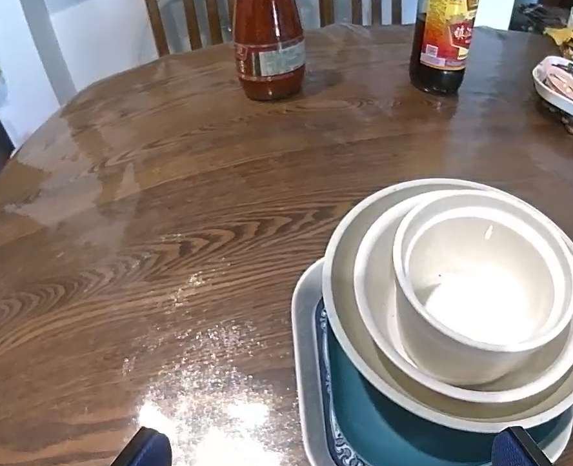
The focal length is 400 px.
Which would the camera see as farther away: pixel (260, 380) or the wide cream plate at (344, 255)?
pixel (260, 380)

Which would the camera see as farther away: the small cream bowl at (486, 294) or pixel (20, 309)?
pixel (20, 309)

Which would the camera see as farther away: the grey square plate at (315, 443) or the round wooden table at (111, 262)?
round wooden table

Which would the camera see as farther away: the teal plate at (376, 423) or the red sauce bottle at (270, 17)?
red sauce bottle

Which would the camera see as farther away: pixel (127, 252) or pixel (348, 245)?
pixel (127, 252)

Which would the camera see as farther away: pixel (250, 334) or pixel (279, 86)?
pixel (279, 86)

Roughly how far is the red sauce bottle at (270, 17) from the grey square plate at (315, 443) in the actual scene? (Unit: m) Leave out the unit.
0.365

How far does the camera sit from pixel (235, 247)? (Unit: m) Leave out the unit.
0.283

